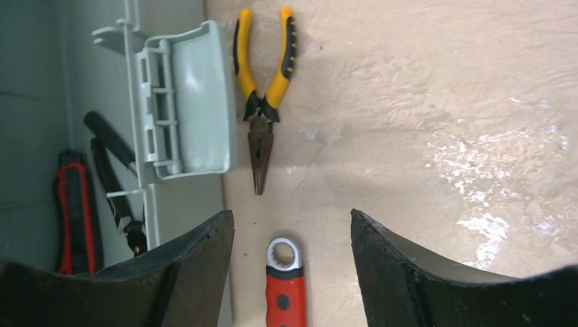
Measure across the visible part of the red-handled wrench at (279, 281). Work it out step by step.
True span ≈ 3.3 cm
Endpoints: (266, 282), (304, 281)
Span in pixels = √((304 - 266)² + (282 - 281)²) = 38 px
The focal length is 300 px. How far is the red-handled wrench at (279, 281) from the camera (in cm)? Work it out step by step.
Distance from the camera = focal length × true span / span in pixels = 300 × 3.3 / 38 = 26.1 cm
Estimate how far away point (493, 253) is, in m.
0.218
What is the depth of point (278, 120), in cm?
25.8
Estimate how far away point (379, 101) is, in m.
0.239
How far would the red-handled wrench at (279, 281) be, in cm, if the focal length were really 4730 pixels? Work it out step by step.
Distance from the camera = focal length × true span / span in pixels = 4730 × 3.3 / 38 = 410.8 cm
